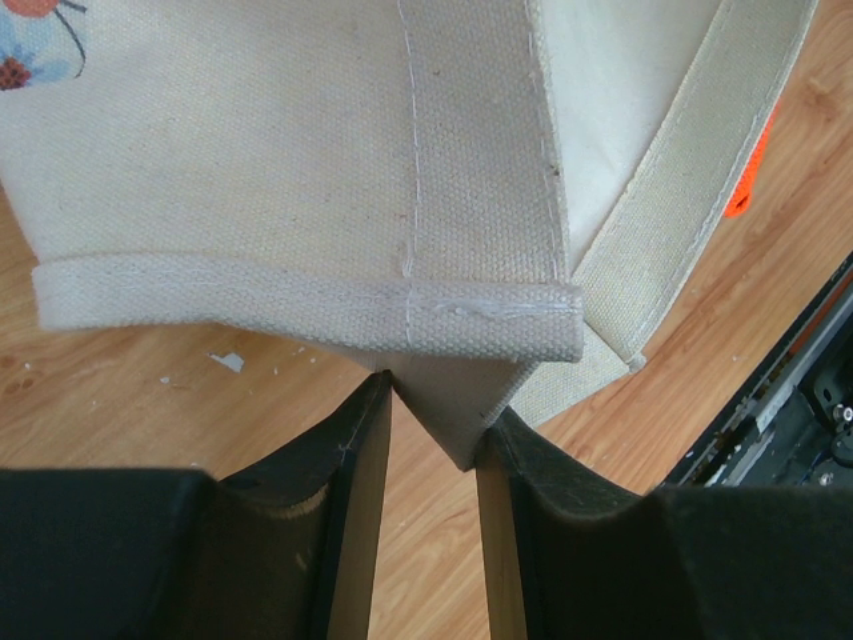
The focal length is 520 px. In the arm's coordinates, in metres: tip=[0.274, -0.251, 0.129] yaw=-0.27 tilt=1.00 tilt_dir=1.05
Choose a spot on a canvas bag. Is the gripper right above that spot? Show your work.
Canvas bag: at (467, 196)
Spot straight below the gripper: (432, 389)
Offset right in the picture: about -0.016 m (measured in the arm's xy plane; from this camera angle, the point appears right of the landing spot)
Offset up in the picture: about 0.036 m
Picture right, in the arm's axes = (cos(yaw), sin(yaw)) = (cos(-0.27), sin(-0.27)) = (0.964, -0.267)
Picture up, in the arm's axes = (-sin(yaw), cos(yaw)) = (0.267, 0.964)
Move = offset right * picture right + offset up * picture up = -0.016 * (0.964, -0.267) + 0.036 * (0.267, 0.964) = (-0.006, 0.039) m
Goal = tip + move = (0.274, -0.251) + (-0.006, 0.039) = (0.268, -0.212) m
Distance to move = sqrt((-0.006)^2 + 0.039^2) = 0.039 m
Lined up (within 0.02 m)? 0.039 >= 0.02, so no
